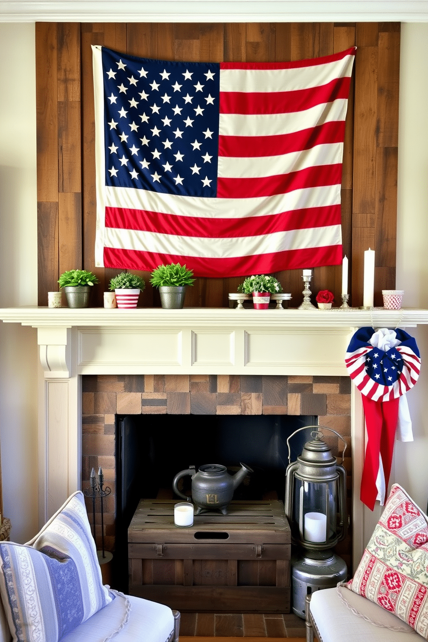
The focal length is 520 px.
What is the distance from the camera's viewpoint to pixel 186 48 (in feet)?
8.42

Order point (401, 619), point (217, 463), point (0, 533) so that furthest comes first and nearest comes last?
point (217, 463)
point (0, 533)
point (401, 619)

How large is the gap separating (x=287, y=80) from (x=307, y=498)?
203cm

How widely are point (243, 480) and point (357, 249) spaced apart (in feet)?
4.41

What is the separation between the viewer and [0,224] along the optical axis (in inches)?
103

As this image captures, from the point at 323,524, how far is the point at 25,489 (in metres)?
1.49

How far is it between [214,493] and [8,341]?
1.28m

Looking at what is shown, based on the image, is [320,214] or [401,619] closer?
[401,619]

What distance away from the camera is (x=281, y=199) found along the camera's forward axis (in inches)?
103

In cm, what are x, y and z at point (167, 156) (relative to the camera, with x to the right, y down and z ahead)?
(-23, -82, 260)

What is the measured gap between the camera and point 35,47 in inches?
101

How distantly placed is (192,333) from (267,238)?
0.60 m

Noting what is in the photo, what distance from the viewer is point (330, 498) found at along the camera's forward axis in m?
2.47

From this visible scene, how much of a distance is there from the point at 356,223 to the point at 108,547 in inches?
80.6

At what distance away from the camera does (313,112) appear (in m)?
2.55

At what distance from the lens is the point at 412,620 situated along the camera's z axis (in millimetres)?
1745

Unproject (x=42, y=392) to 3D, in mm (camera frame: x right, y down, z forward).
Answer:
(-853, 354, 2596)

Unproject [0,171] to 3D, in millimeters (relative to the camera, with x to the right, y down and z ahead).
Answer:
(-1068, -747, 2613)

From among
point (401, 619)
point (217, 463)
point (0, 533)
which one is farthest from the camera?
point (217, 463)

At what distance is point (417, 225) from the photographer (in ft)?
8.59

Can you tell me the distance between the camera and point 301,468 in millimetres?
2486

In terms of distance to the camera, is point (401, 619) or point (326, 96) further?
point (326, 96)

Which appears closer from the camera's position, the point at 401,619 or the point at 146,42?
the point at 401,619
